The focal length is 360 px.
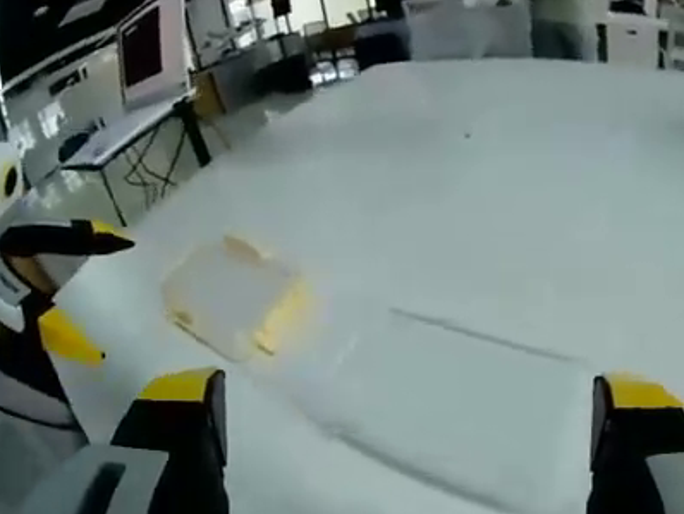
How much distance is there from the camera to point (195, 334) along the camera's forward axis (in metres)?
0.331

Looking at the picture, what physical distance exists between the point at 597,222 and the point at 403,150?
30.9 cm

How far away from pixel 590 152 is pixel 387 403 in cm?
42.0

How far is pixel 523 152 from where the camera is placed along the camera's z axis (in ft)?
1.429

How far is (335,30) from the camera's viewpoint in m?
4.353

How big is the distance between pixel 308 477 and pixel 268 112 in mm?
4526

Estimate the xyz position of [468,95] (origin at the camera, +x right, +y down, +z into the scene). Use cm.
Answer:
(26.0, -34.0, 67.8)

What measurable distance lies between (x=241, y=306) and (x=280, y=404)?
11.9cm

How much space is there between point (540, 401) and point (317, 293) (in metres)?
0.209

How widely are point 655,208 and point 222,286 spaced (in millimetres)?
473

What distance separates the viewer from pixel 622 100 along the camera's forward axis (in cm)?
51.0

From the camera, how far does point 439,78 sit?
85.2cm

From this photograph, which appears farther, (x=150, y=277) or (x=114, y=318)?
(x=150, y=277)

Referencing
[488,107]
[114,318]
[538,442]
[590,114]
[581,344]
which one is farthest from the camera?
[488,107]

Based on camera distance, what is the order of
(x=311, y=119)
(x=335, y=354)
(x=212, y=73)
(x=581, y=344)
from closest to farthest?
(x=581, y=344) < (x=335, y=354) < (x=311, y=119) < (x=212, y=73)

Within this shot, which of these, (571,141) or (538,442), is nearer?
(538,442)

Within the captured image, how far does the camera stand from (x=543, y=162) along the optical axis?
15.80 inches

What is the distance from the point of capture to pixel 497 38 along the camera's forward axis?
1157 millimetres

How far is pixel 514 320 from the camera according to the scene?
0.248 metres

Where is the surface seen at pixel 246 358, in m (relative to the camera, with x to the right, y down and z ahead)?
(-0.082, 0.086, 0.293)

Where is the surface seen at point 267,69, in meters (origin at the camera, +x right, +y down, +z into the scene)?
(-1.180, -2.670, 4.737)

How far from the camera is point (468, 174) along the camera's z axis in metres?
0.425

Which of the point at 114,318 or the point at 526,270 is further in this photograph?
the point at 114,318
